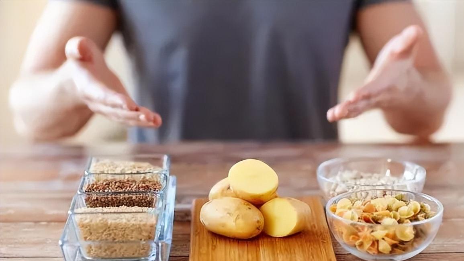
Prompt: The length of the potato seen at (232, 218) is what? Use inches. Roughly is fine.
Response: 3

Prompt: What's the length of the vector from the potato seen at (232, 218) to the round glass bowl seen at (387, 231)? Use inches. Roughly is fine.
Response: 8

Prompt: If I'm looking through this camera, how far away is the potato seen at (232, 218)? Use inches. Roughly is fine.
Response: 45

